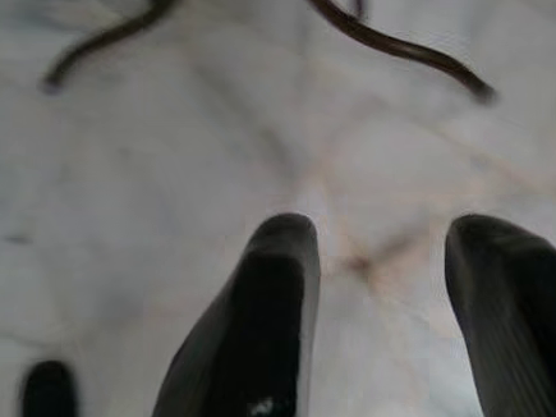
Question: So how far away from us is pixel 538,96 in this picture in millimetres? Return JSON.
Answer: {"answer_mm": 764}

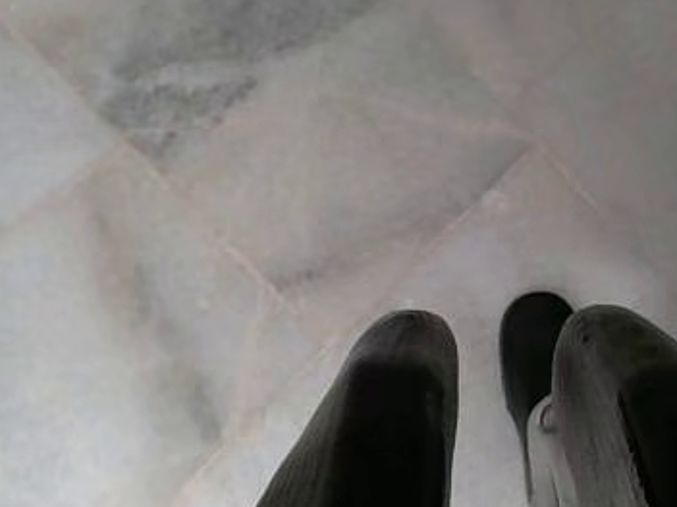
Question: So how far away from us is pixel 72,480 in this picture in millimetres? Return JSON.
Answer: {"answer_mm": 712}

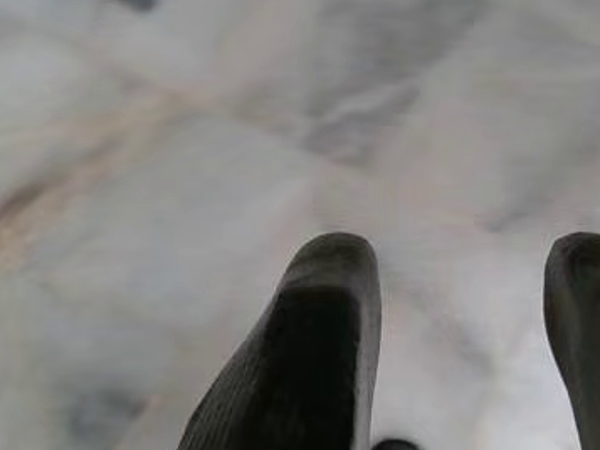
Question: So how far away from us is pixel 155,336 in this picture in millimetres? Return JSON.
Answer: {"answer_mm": 673}

